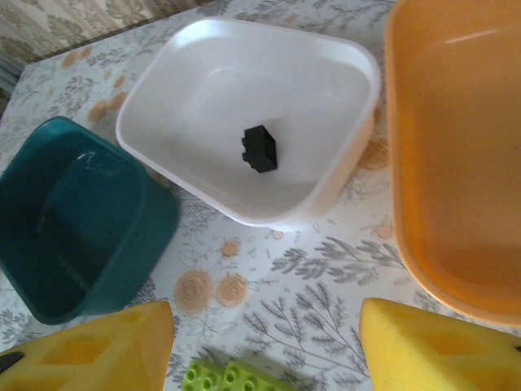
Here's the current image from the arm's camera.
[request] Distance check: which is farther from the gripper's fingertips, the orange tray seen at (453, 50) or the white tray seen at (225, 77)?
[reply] The white tray
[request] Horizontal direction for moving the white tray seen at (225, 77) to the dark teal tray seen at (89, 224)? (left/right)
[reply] Left
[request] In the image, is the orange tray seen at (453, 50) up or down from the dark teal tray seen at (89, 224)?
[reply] Up
